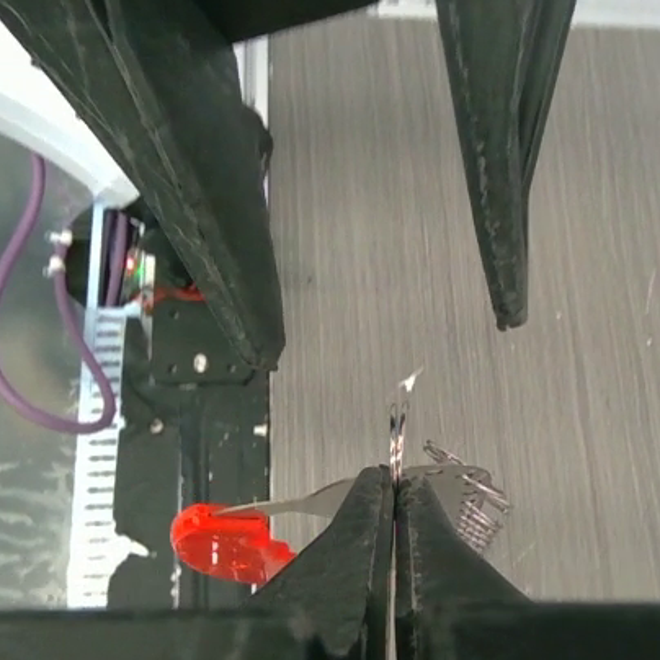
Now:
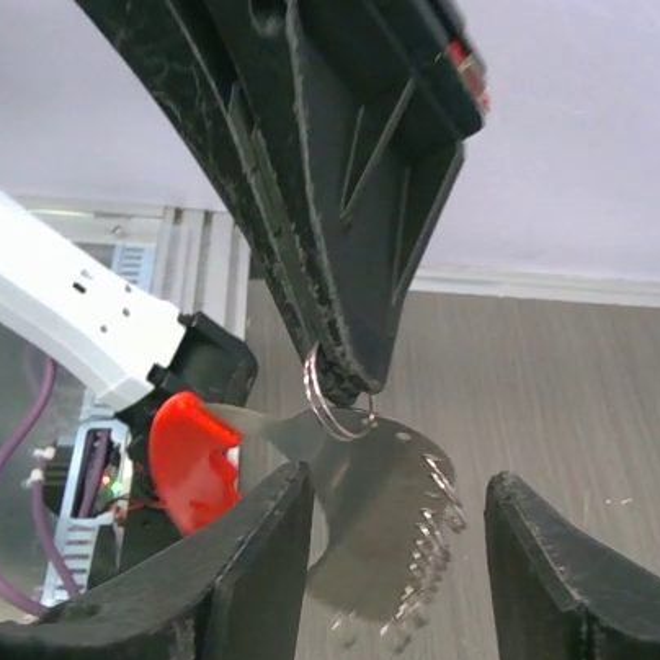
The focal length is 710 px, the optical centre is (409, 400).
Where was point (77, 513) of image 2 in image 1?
[104, 301]
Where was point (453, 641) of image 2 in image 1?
[494, 434]
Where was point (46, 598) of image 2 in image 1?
[84, 391]
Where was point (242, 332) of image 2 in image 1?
[264, 82]
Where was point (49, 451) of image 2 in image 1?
[66, 235]
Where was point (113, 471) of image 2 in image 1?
[136, 254]
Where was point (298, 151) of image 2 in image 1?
moved
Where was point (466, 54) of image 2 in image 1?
moved
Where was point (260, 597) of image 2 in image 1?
on the gripper
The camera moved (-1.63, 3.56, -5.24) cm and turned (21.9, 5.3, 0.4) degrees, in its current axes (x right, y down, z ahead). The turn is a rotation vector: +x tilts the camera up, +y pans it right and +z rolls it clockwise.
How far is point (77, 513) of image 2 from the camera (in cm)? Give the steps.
Match in image 1: (104, 301)
Lens distortion: small
With the camera's turn undone = (104, 301) rotated by (-21.9, -5.3, -0.4) degrees = (15, 581)
Shift in y = 581 - 513 = 68 px
Pixels from centre = 581 - 400 = 181 px
Depth = (focal length * move down - pixels from centre * move ahead) / shift = (710 * 3.56 - 181 * (-5.24)) / 68 = (2527.6 - (-948.44)) / 68 = 3476.04 / 68 = 51.1 cm
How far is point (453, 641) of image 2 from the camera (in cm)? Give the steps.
Match in image 1: (494, 434)
Lens distortion: small
With the camera's turn undone = (494, 434) rotated by (-21.9, -5.3, -0.4) degrees = (433, 724)
Shift in y = 724 - 641 = 83 px
Pixels from centre = 724 - 400 = 324 px
Depth = (focal length * move down - pixels from centre * move ahead) / shift = (710 * 3.56 - 324 * (-5.24)) / 83 = (2527.6 - (-1697.76)) / 83 = 4225.36 / 83 = 50.9 cm
